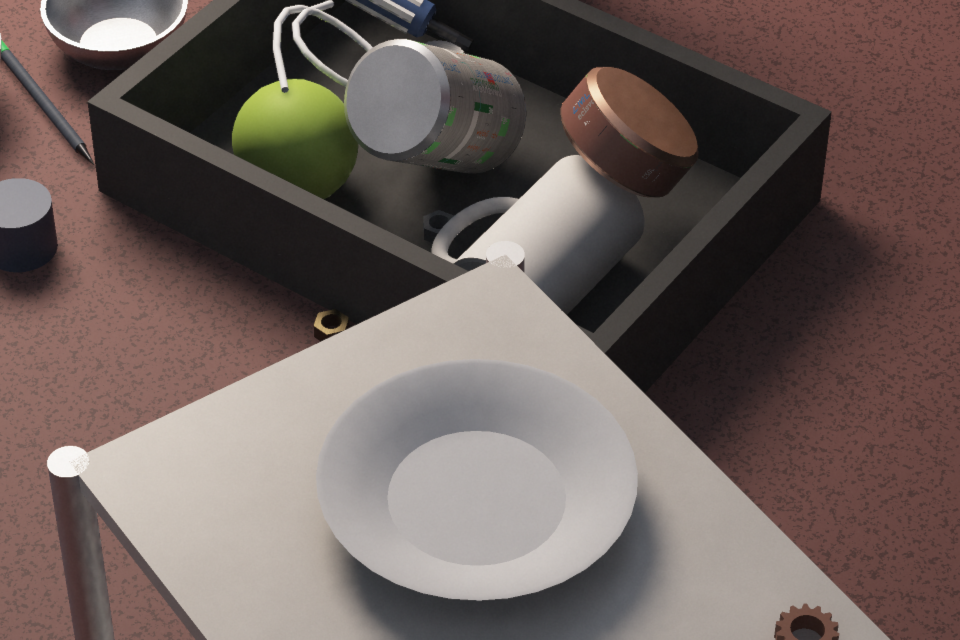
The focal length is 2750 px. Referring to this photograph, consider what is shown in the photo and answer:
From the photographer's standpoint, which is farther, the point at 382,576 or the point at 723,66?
the point at 723,66

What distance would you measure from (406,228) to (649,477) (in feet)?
1.543

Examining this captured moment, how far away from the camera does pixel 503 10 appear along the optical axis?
180.1 cm

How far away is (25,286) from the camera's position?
169.2 centimetres

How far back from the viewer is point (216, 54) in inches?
69.91

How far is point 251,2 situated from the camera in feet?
5.855

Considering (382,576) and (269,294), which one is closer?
(382,576)

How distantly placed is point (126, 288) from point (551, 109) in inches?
12.31

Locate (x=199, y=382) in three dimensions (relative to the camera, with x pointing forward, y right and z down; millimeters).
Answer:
(1635, -167, 37)

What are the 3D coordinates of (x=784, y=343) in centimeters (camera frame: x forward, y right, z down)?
(166.1, 18.4, 1.4)

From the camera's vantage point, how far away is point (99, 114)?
5.579 feet

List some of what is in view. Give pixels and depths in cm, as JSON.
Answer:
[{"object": "can", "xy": [434, 107], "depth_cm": 165.2}]

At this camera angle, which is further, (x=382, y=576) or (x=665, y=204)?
(x=665, y=204)

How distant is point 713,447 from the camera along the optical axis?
1.601 metres

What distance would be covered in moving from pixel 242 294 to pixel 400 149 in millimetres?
134

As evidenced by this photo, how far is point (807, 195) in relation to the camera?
1726 millimetres

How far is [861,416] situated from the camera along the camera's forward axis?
1.619m

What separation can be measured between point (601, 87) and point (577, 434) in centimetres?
40.5
